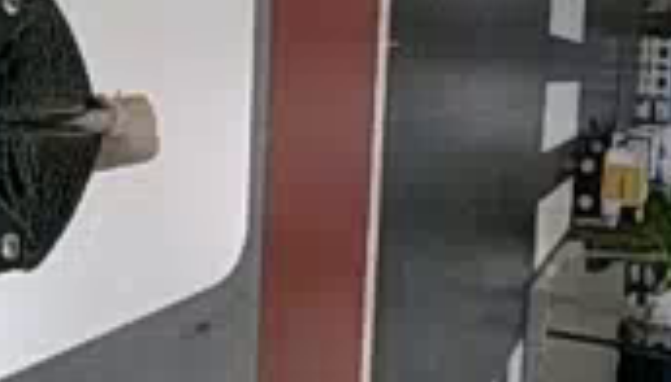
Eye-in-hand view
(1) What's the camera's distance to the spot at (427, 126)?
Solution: Looks like 383 cm.
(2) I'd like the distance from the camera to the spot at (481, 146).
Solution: 480 cm from the camera.
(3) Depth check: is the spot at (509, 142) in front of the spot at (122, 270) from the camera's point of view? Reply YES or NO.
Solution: NO
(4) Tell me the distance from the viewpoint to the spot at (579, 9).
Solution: The camera is 786 cm from the spot at (579, 9).
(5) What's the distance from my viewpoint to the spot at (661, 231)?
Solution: The camera is 863 cm from the spot at (661, 231).
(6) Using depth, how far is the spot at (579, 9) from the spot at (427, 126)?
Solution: I'd say 468 cm.
